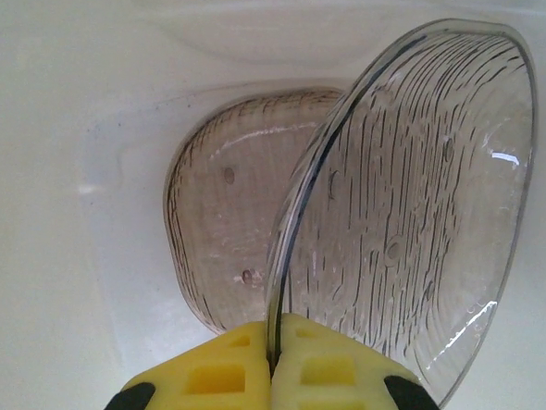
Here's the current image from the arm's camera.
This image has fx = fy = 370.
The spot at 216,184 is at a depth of 8 in.
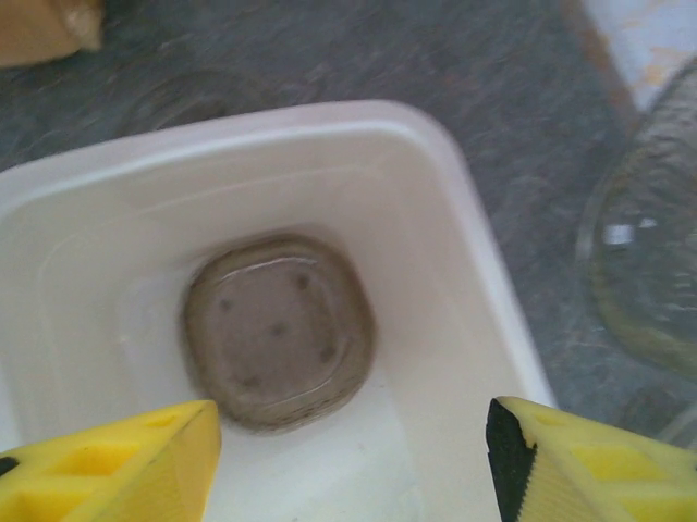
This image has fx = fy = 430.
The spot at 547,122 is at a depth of 19 in.
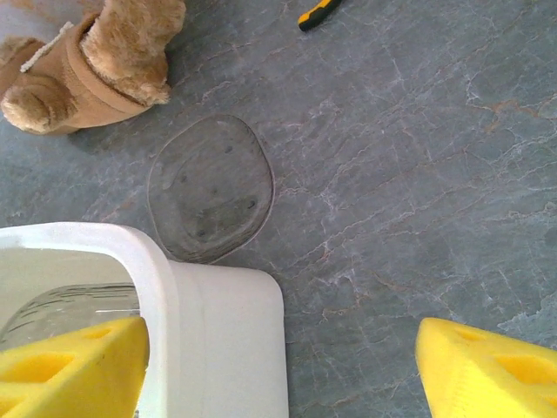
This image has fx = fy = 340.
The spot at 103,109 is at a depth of 14 in.
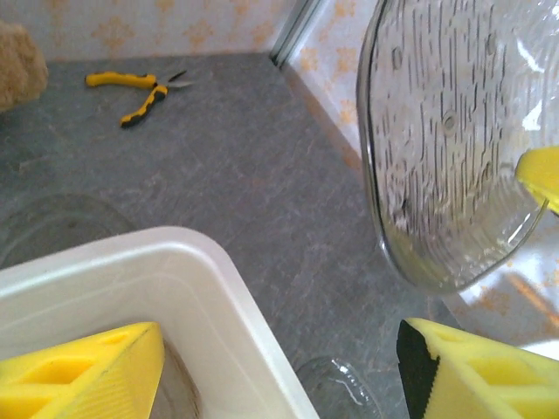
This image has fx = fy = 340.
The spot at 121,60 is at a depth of 20 in.
